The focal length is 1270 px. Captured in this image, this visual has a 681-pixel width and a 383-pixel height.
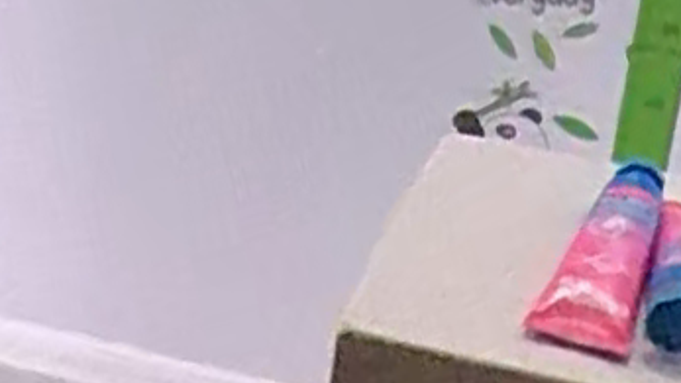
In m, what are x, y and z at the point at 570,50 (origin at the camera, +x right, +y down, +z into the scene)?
(0.318, -0.195, 1.758)

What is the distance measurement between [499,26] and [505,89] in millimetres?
97

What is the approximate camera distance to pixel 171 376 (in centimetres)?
200.1

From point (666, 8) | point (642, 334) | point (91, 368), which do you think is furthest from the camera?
point (91, 368)

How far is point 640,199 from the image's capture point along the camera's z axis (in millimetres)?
508

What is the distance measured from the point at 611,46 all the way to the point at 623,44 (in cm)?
1.8

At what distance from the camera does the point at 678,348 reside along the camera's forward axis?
45.2 centimetres

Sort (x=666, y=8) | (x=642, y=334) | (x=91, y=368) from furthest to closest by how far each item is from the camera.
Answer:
1. (x=91, y=368)
2. (x=666, y=8)
3. (x=642, y=334)

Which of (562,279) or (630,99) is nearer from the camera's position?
(562,279)

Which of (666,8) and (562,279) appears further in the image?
(666,8)

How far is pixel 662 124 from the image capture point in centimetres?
174.7

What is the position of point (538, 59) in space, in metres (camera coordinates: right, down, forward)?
(0.280, -0.186, 1.794)

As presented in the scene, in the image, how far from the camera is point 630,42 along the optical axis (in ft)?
5.69

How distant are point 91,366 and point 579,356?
1.71 meters

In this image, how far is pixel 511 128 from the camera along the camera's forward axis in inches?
69.21

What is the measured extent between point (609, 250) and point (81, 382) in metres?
1.67

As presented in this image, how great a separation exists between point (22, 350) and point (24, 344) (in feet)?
0.03

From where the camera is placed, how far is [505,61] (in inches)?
72.04

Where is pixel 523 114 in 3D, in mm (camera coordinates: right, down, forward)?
(253, -106, 1763)

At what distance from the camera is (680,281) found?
46.2cm

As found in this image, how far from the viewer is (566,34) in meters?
1.75

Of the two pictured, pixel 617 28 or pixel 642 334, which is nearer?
pixel 642 334

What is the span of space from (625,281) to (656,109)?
131.5cm
